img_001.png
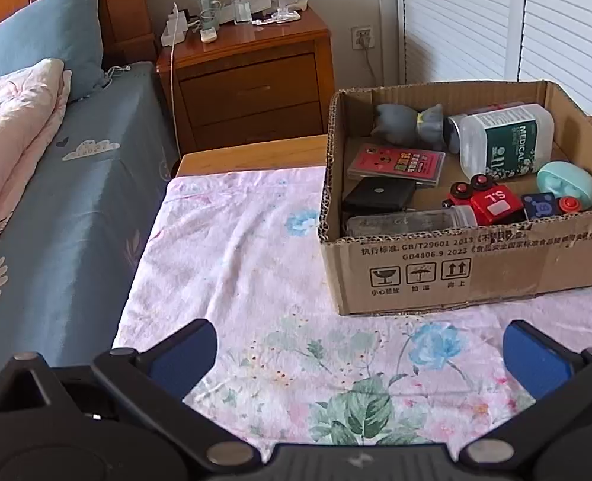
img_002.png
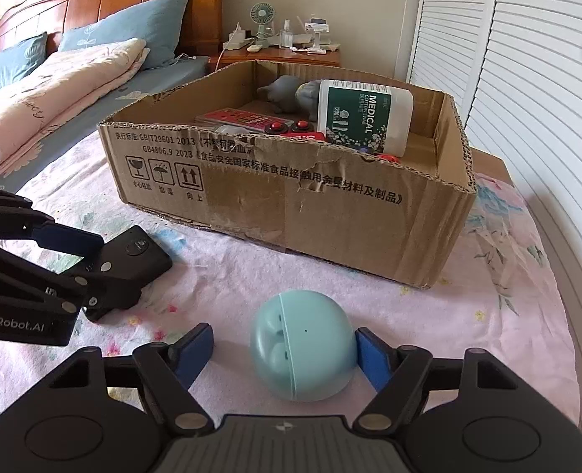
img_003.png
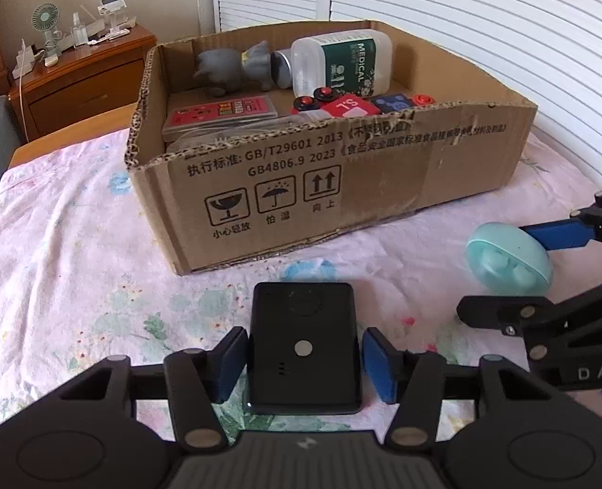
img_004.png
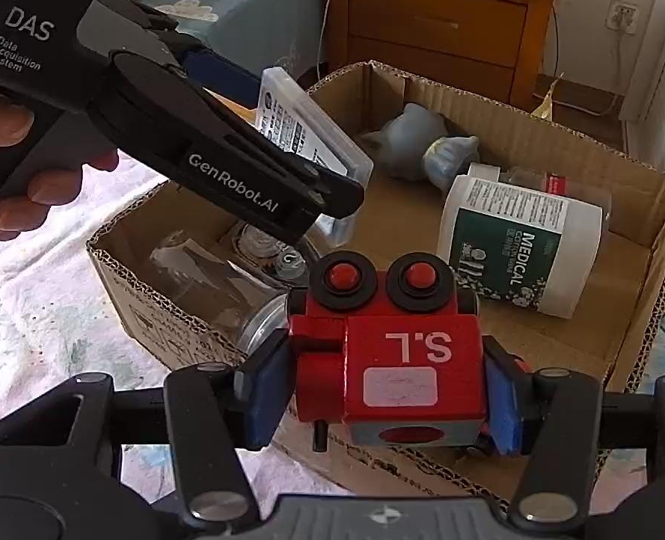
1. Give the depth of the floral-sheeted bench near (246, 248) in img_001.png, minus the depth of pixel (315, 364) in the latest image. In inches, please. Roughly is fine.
11 in
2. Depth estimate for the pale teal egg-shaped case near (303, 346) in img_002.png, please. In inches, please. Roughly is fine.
5 in
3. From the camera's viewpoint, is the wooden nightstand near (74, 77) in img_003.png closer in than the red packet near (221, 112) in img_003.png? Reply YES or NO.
NO
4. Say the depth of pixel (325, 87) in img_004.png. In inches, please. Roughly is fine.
15 in
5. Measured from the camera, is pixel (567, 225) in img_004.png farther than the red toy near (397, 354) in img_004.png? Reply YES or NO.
YES
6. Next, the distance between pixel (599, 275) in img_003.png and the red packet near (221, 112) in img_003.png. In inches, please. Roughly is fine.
12 in
